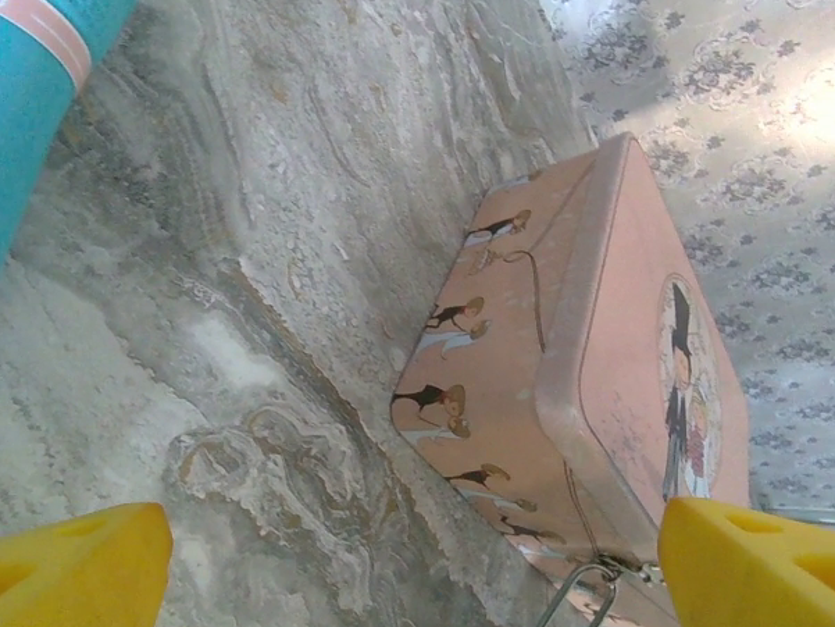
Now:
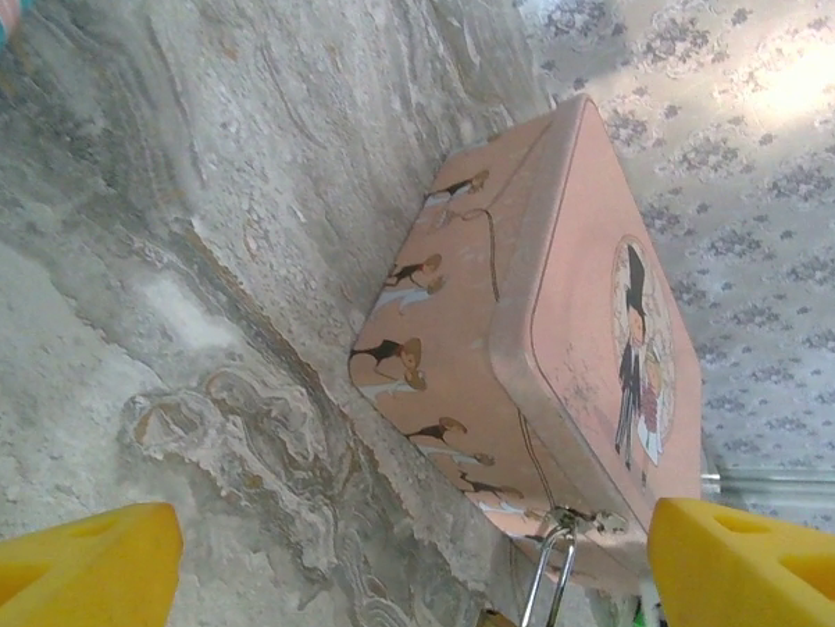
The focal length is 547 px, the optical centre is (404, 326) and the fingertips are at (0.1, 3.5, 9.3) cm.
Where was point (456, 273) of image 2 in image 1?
[499, 318]
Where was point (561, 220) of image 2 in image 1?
[608, 267]
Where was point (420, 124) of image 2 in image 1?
[461, 160]
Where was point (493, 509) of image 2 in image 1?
[534, 552]
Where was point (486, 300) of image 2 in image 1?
[532, 350]
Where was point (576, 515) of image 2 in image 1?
[621, 563]
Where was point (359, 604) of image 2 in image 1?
out of view
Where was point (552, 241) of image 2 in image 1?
[598, 289]
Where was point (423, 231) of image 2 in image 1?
[464, 271]
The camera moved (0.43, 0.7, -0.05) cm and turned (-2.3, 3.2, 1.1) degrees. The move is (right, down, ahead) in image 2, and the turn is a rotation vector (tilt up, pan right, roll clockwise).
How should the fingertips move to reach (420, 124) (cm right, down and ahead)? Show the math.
Match in image 1: (461, 160)
Lens distortion: small
With the camera's turn undone = (461, 160) rotated by (2.3, -3.2, -1.1) degrees = (427, 136)
Shift in y = 136 - 124 = 12 px
Pixels from centre = 136 - 326 = -190 px
Depth = (focal length * move down - pixels from centre * move ahead) / shift = (547 * 0.7 - (-190) * (-0.05)) / 12 = (382.9 - 9.5) / 12 = 373.4 / 12 = 31.1 cm
Right of the camera = (x - centre x) * depth / focal length = (420 - 404) * 31.1 / 547 = 0.9 cm
Down from the camera = (y - centre y) * depth / focal length = (124 - 326) * 31.1 / 547 = -11.5 cm
From the fingertips = (right, down, depth) - fingertips = (0.9, -11.5, 31.1) - (0.1, 3.5, 9.3) = (0.8, -15.0, 21.8) cm
Between the fingers? no
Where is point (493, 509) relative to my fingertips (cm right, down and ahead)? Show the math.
Match in image 1: (534, 552)
Lens distortion: small, but the point shifts too little to triangulate reliably
Depth: about 29.5 cm
Right of the camera = (x - centre x) * depth / focal length = (493 - 404) * 29.5 / 547 = 4.8 cm
Down from the camera = (y - centre y) * depth / focal length = (509 - 326) * 29.5 / 547 = 9.9 cm
From the fingertips = (right, down, depth) - fingertips = (4.8, 9.9, 29.5) - (0.1, 3.5, 9.3) = (4.7, 6.4, 20.2) cm
Between the fingers? no
